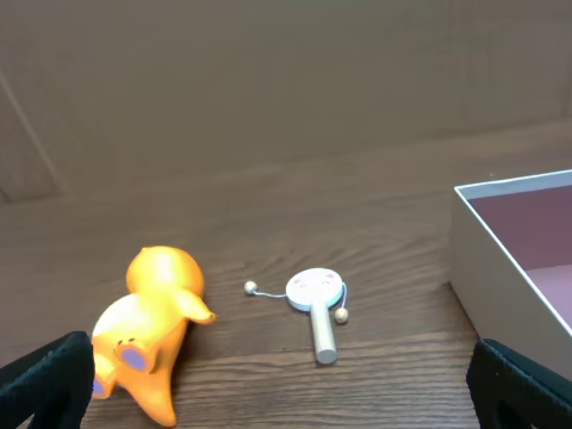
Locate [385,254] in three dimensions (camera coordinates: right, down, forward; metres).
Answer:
(0.096, 0.039, 0.374)

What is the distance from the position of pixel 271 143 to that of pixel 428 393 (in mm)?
429

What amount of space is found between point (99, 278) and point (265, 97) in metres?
0.33

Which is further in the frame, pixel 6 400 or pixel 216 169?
pixel 216 169

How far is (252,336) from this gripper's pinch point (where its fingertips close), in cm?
23.3

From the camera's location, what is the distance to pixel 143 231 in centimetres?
50.0

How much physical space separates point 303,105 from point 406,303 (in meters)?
0.35

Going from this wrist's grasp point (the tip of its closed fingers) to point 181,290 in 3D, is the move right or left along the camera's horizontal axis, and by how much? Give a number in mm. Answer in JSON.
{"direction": "left", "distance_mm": 77}

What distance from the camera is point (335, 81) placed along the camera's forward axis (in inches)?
21.48

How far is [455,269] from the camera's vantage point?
0.31 metres

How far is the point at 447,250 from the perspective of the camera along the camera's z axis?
0.36m

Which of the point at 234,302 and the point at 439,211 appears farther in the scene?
the point at 439,211

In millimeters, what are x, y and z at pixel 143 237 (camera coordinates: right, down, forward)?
(-179, 29, 485)

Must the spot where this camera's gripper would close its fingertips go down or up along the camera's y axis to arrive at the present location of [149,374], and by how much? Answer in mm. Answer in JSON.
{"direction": "down", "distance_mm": 69}

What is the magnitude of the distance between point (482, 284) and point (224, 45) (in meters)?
0.44

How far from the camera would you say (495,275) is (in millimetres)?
235

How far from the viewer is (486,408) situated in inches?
3.44

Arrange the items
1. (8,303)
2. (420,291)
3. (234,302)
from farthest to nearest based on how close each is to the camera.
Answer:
1. (8,303)
2. (234,302)
3. (420,291)

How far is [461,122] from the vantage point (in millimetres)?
575

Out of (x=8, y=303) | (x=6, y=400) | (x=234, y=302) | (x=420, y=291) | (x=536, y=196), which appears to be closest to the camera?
(x=6, y=400)

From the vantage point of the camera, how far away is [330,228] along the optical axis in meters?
0.43

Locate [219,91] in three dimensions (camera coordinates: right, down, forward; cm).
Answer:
(-9.5, -17.7, 55.4)

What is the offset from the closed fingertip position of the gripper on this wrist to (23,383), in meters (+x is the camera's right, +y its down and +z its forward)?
(-0.047, -0.003, -0.026)

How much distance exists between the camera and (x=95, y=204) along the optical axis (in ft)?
1.97

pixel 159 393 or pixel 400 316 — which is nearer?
pixel 159 393

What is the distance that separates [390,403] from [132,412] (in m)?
0.18

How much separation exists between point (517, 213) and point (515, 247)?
32 millimetres
